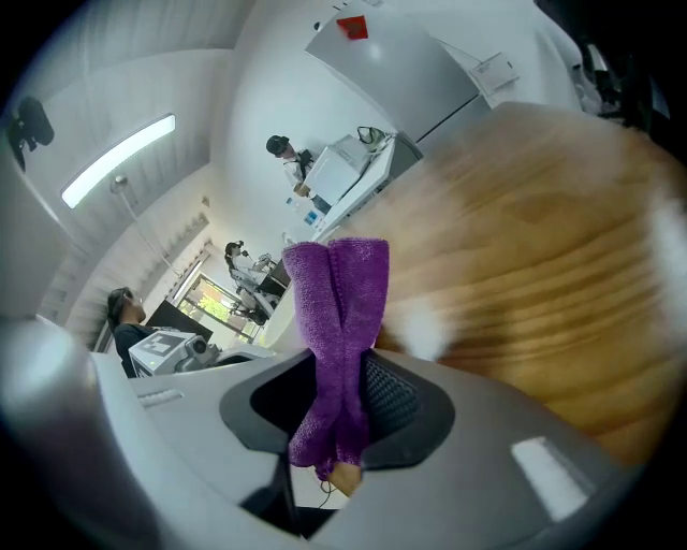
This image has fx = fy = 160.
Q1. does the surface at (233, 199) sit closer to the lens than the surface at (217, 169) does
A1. Nope

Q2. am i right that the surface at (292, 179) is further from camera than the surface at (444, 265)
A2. Yep

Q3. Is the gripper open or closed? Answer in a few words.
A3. Closed on a purple cloth.

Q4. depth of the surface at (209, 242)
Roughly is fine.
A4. About 4.0 m

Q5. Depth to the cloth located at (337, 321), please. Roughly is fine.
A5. About 0.1 m

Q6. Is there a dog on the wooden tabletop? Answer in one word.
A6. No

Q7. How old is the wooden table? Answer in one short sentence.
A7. The photo doesn't show how old the table is.

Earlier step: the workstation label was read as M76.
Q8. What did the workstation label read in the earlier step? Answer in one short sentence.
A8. The workstation label read M76.

